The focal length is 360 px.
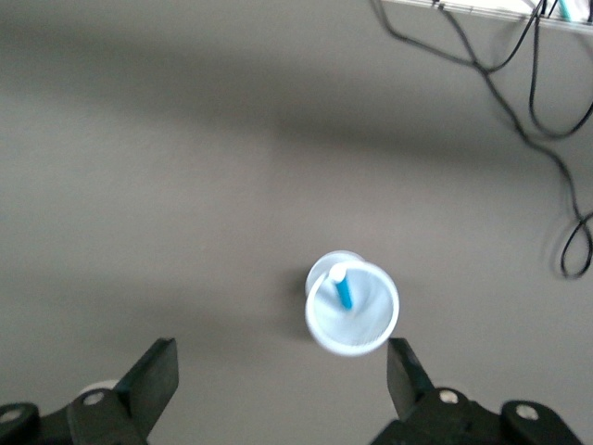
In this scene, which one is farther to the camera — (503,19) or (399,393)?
(503,19)

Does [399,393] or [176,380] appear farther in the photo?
[176,380]

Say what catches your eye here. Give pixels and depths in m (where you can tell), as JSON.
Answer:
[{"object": "cup", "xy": [352, 311], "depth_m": 0.433}, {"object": "marker", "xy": [343, 286]}]

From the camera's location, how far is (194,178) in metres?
0.442

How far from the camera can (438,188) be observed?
45.0 cm

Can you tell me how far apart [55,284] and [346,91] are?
432 mm

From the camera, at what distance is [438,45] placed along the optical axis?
17.67 inches

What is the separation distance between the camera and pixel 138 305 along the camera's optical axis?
440 mm

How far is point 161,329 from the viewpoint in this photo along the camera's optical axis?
0.441m

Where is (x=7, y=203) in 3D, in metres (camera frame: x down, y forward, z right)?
(-0.025, 0.436, -0.357)

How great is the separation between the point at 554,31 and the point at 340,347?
474 mm

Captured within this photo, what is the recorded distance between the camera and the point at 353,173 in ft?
1.466

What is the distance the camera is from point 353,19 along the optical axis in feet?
1.463

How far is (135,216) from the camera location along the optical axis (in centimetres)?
44.0

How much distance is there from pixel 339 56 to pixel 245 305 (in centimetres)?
33.2

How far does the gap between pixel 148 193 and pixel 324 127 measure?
0.762ft

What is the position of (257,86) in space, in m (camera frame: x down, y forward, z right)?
(-0.170, 0.443, -0.052)

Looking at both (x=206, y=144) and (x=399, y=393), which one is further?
(x=206, y=144)
